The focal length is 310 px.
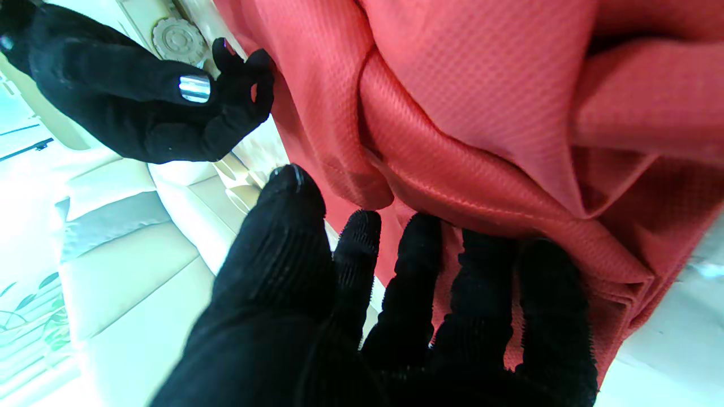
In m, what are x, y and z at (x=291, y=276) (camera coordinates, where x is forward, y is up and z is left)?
(0.064, -0.014, 0.015)

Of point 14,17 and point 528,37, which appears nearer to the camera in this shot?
point 528,37

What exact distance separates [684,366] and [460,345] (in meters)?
0.083

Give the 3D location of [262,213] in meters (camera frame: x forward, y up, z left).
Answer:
(0.074, -0.001, 0.025)

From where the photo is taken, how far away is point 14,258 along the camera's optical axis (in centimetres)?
59.2

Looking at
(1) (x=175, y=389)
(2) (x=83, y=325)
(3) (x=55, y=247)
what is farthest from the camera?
(3) (x=55, y=247)

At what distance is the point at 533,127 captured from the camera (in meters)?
0.062

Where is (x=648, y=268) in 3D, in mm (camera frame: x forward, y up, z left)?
(87, -17, -80)

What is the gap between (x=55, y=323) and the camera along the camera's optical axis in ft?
1.628

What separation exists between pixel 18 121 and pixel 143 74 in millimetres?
2121

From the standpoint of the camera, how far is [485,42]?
5.8 centimetres

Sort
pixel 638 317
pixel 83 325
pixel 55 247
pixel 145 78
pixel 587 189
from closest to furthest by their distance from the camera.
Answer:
pixel 587 189
pixel 638 317
pixel 145 78
pixel 83 325
pixel 55 247

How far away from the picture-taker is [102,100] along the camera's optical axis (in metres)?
0.173

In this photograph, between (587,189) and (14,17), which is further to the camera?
(14,17)

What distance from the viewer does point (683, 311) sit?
0.317 ft

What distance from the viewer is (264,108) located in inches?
8.22

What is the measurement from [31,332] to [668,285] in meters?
0.764

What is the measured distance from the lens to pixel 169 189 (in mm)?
731

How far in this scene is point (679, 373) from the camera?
0.109 m

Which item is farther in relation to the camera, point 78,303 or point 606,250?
point 78,303

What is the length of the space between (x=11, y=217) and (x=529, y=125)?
102.6 cm

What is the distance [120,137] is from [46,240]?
67.7 cm
